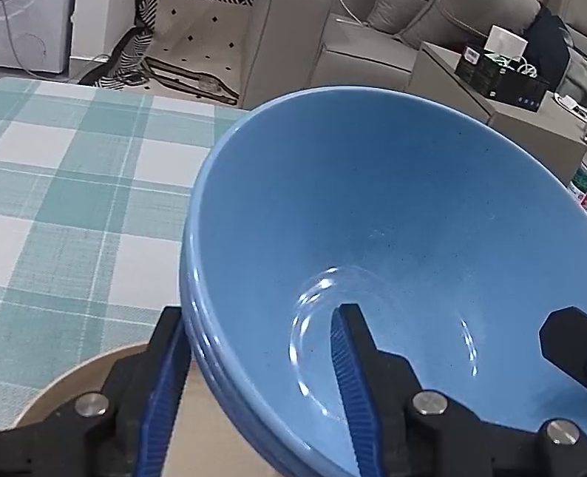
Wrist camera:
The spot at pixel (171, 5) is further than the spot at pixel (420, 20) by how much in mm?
285 mm.
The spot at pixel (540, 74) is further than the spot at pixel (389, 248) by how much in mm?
1171 mm.
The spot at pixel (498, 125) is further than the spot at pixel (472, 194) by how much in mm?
576 mm.
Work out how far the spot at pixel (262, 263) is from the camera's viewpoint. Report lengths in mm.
168 mm.
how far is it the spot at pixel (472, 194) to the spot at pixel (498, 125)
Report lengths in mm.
678 mm.
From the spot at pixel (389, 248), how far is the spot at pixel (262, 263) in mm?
70 mm.
